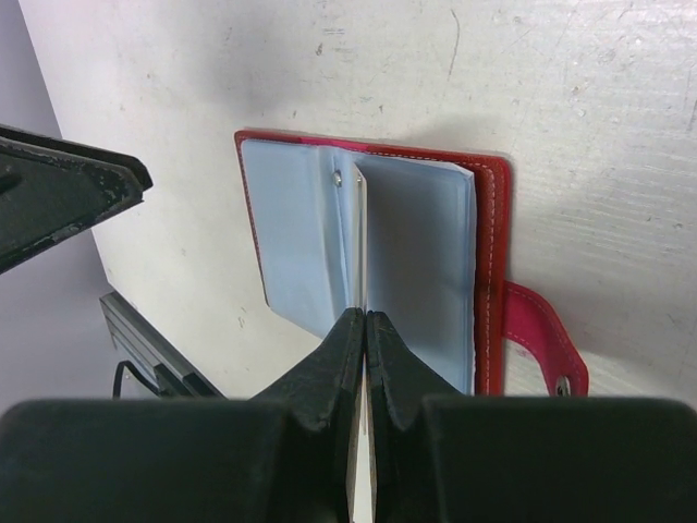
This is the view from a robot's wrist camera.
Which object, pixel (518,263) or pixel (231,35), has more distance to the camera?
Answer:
pixel (231,35)
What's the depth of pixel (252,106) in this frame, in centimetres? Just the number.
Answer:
23.7
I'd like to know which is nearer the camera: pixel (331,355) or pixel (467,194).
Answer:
pixel (331,355)
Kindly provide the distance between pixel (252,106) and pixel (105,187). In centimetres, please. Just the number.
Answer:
9.5
